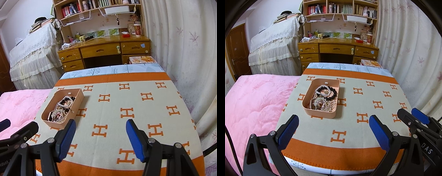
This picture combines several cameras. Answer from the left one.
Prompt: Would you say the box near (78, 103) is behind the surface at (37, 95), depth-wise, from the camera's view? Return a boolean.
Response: False

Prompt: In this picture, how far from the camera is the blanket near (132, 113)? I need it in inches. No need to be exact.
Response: 13 inches.

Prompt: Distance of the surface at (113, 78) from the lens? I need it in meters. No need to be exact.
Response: 0.51 meters.

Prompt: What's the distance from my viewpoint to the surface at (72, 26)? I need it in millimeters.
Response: 1385 millimeters.

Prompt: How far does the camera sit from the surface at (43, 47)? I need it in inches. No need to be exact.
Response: 44 inches.

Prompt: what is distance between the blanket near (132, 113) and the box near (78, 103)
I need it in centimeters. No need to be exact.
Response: 21 centimeters.

